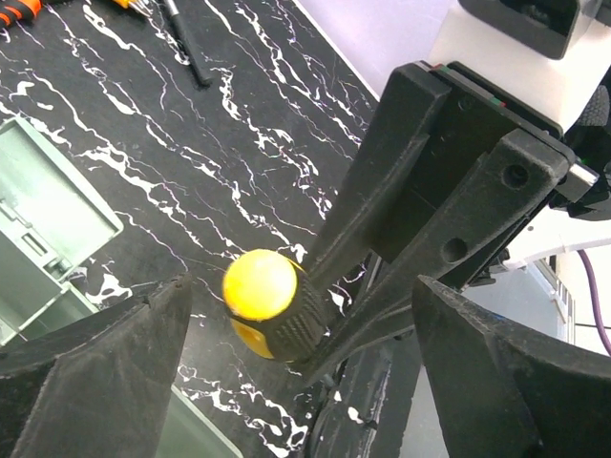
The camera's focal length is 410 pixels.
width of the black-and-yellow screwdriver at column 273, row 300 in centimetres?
2.7

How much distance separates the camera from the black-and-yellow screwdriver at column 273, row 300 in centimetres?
11.3

